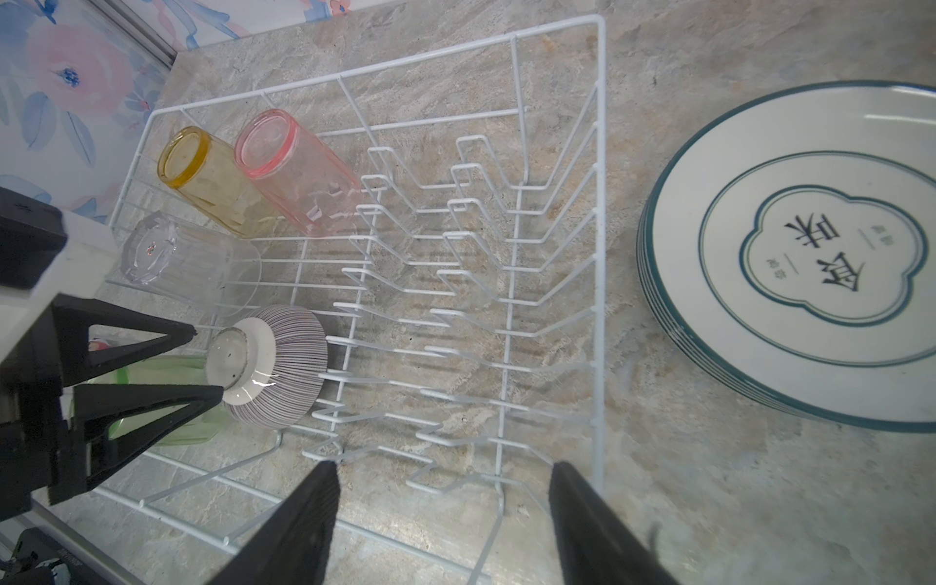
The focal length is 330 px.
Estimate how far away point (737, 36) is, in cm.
28.7
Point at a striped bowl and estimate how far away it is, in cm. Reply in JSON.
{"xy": [283, 364], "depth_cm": 27.7}
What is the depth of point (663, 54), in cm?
30.5
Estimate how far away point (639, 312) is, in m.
0.26
